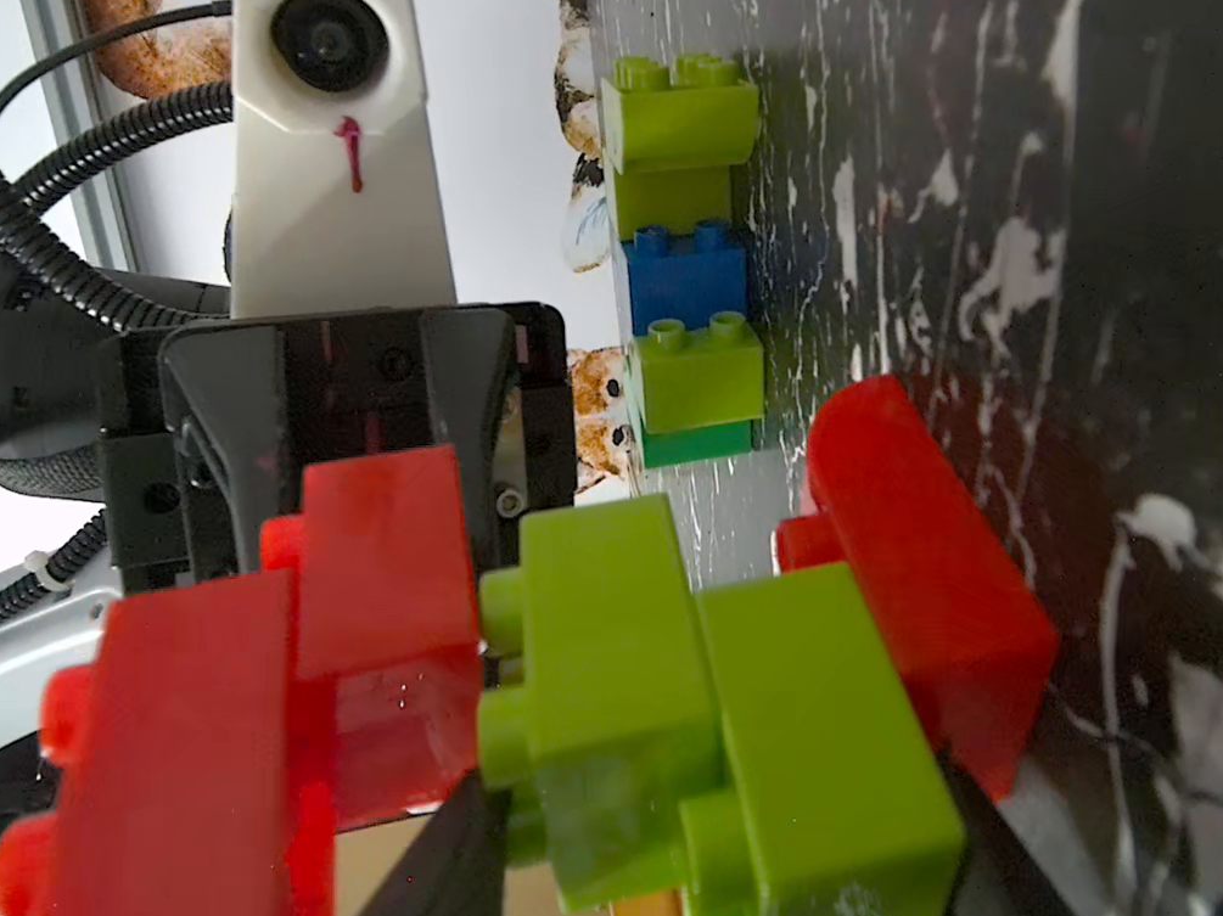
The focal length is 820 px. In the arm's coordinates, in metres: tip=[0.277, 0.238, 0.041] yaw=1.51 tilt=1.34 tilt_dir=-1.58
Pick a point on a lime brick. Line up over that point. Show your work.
Lime brick: at (825, 844)
Spot straight below the gripper: (728, 809)
Gap right in the picture ≈ 0.017 m
Gap up in the picture ≈ 0.019 m, after correcting for the viewing angle (in raw pixels, the point is below the landing spot)
Picture right, in the arm's axes = (cos(yaw), sin(yaw)) = (cos(1.51), sin(1.51)) = (0.061, 0.998)
Picture up, in the arm's axes = (-sin(yaw), cos(yaw)) = (-0.998, 0.061)
Move = gap right × picture right + gap up × picture up = 0.017 × (0.061, 0.998) + 0.019 × (-0.998, 0.061) = (-0.018, 0.018) m
New position = tip + move = (0.277, 0.238) + (-0.018, 0.018) = (0.259, 0.256) m
Distance to move = √((-0.018)² + 0.018²) = 0.025 m
Lined up before the move (within 0.02 m)? 0.025 ≥ 0.02, so no
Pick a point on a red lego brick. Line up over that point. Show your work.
Red lego brick: at (964, 622)
Spot straight below the gripper: (728, 809)
Gap right in the picture ≈ 0.001 m
Gap up in the picture ≈ 0.022 m
Picture right, in the arm's axes = (cos(yaw), sin(yaw)) = (cos(1.51), sin(1.51)) = (0.061, 0.998)
Picture up, in the arm's axes = (-sin(yaw), cos(yaw)) = (-0.998, 0.061)
Move = gap right × picture right + gap up × picture up = 0.001 × (0.061, 0.998) + 0.022 × (-0.998, 0.061) = (-0.022, 0.002) m
New position = tip + move = (0.277, 0.238) + (-0.022, 0.002) = (0.255, 0.240) m
Distance to move = √((-0.022)² + 0.002²) = 0.022 m
Lined up before the move (within 0.02 m)? 0.022 ≥ 0.02, so no
